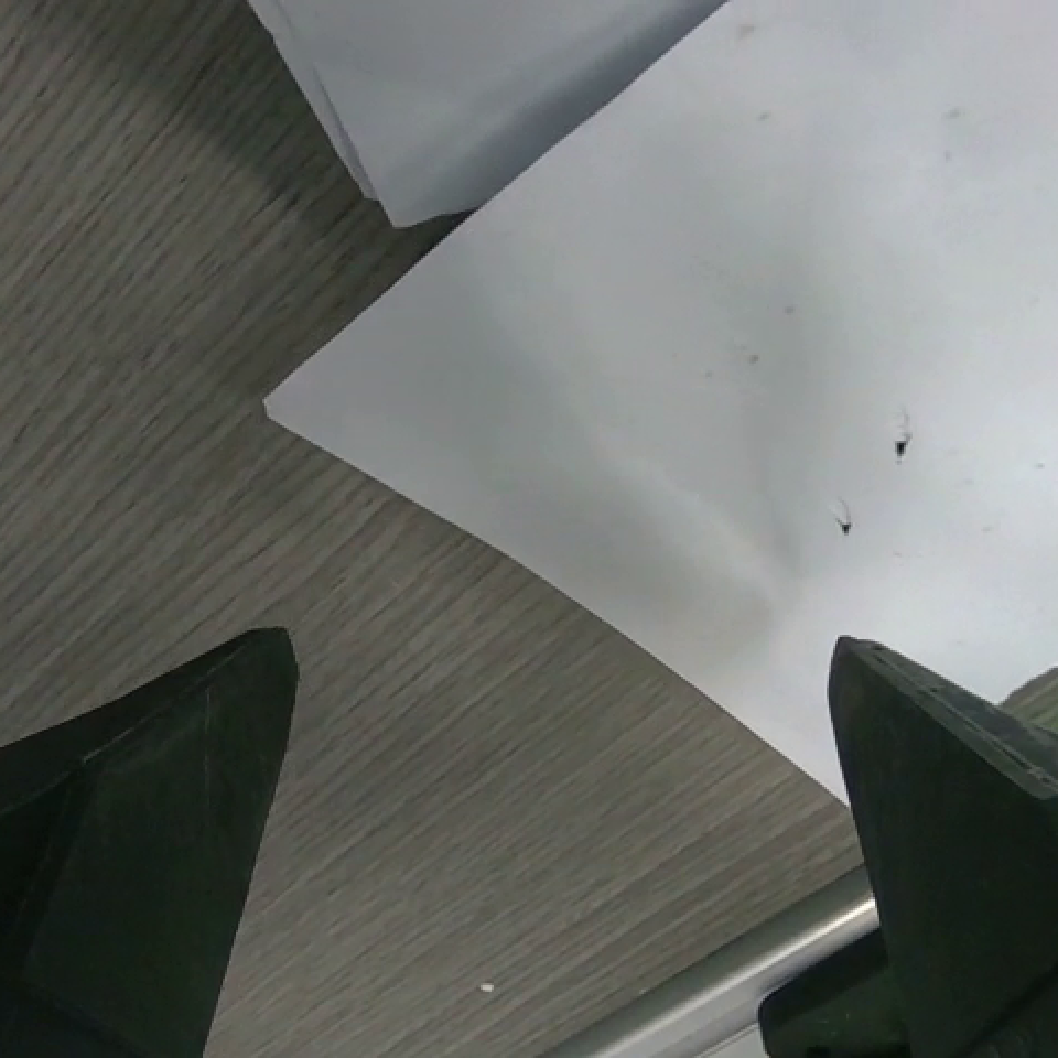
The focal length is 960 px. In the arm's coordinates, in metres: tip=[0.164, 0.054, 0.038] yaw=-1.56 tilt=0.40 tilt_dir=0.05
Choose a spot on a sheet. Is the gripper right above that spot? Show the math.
Sheet: pixel (981, 287)
Going straight down, the gripper lands at: (559, 560)
Gap right in the picture ≈ 0.068 m
Gap up in the picture ≈ 0.050 m
Picture right, in the arm's axes = (cos(yaw), sin(yaw)) = (cos(-1.56), sin(-1.56)) = (0.011, -1.000)
Picture up, in the arm's axes = (-sin(yaw), cos(yaw)) = (1.000, 0.011)
Move = gap right × picture right + gap up × picture up = 0.068 × (0.011, -1.000) + 0.050 × (1.000, 0.011) = (0.051, -0.067) m
Goal = tip + move = (0.164, 0.054) + (0.051, -0.067) = (0.215, -0.013) m
Length of the move = √(0.051² + (-0.067)²) = 0.084 m
Lined up (within 0.02 m)? 0.084 ≥ 0.02, so no
